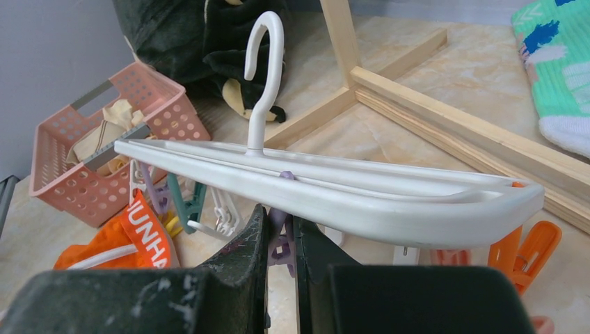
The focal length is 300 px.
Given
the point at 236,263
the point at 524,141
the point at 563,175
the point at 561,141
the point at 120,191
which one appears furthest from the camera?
the point at 120,191

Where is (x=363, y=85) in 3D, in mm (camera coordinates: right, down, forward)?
(77, -94, 340)

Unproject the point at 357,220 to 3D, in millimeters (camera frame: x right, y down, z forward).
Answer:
(18, 15, 87)

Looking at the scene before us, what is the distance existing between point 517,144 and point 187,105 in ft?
1.145

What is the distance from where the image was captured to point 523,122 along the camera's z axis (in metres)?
0.262

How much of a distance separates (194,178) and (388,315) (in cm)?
15.5

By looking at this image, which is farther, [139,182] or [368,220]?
[139,182]

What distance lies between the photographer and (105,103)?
0.571 m

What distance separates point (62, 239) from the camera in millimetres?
398

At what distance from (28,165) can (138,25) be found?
44.7cm

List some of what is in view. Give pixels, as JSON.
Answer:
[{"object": "purple clothespin", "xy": [280, 242]}]

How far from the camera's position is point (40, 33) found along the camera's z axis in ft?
1.809

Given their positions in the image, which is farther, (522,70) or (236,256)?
(522,70)

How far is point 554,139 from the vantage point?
0.228 meters

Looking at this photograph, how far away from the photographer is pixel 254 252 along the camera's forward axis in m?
0.086

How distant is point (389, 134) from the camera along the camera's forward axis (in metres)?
0.313

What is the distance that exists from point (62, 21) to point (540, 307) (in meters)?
0.785

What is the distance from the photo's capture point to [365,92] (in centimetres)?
34.5
